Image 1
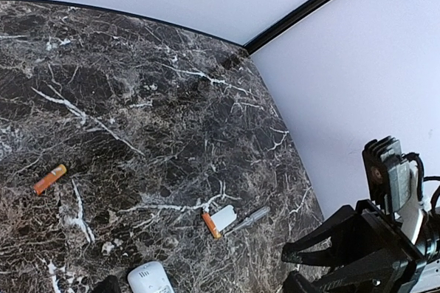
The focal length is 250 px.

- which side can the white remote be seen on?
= left
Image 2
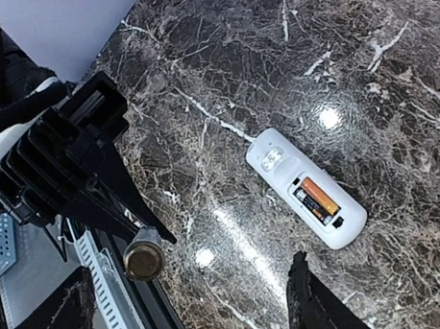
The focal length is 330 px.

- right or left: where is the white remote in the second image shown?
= right
